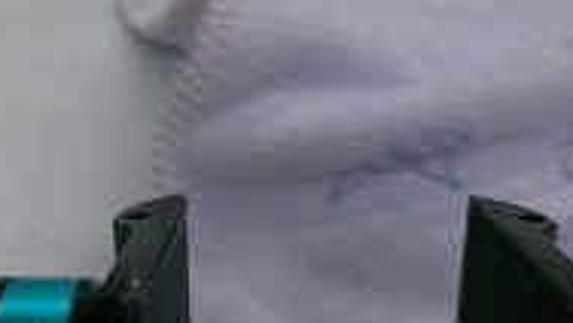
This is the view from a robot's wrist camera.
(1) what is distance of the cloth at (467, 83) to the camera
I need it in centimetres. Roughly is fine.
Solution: 15 centimetres
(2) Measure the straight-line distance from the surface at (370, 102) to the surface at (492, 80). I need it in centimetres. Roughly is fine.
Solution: 3 centimetres
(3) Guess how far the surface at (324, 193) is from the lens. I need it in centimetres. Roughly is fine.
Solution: 12 centimetres
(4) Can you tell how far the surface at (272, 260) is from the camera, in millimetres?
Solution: 126 millimetres
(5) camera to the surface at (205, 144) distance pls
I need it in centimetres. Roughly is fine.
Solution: 12 centimetres
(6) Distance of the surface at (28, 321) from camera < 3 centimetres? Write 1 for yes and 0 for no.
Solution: 0
